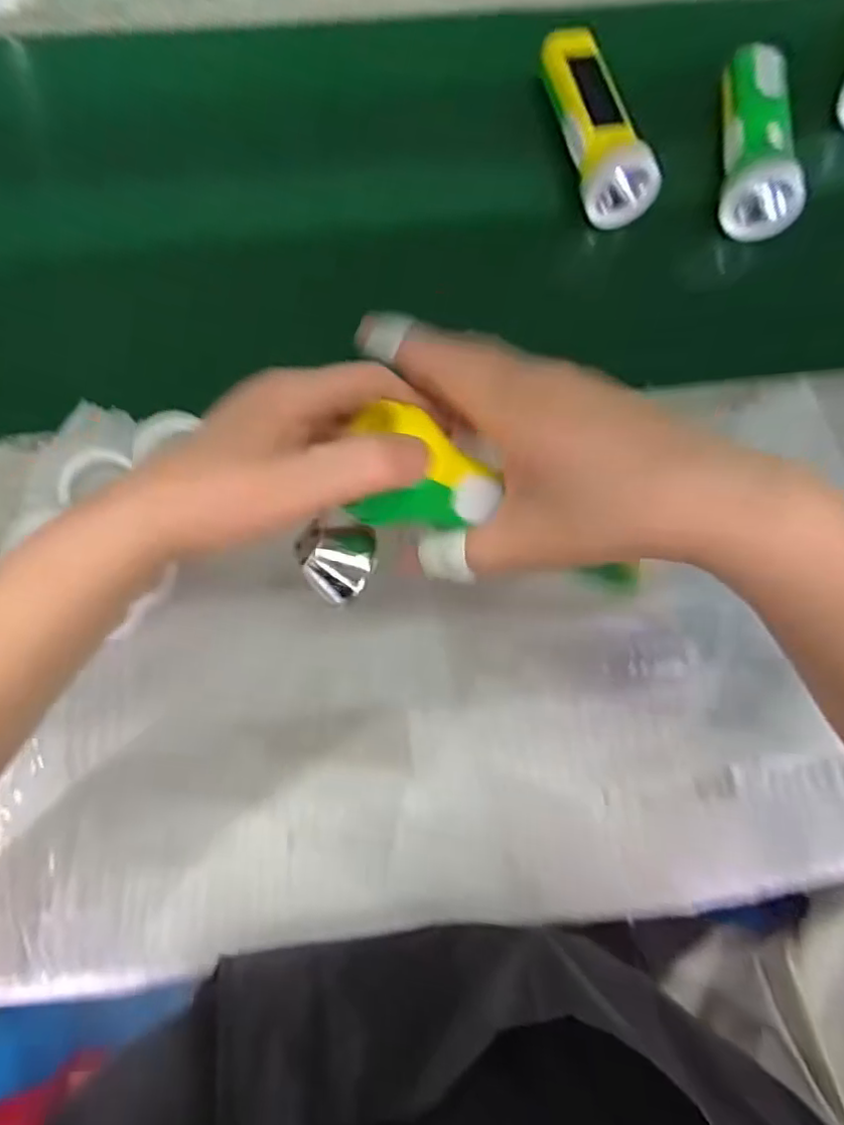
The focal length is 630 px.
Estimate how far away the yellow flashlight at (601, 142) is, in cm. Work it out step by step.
Opposite edges: (572, 27), (632, 224)
Physical size: about 16.6 cm
Size in pixels = sqrt((632 - 572)^2 + (224 - 27)^2) = 206 px
Distance = focal length * physical size / size in pixels = 630 * 16.6 / 206 = 50.8 cm
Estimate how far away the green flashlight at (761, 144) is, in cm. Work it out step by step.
Opposite edges: (765, 43), (757, 243)
Physical size: about 16.1 cm
Size in pixels = sqrt((765 - 757)^2 + (243 - 43)^2) = 200 px
Distance = focal length * physical size / size in pixels = 630 * 16.1 / 200 = 50.7 cm
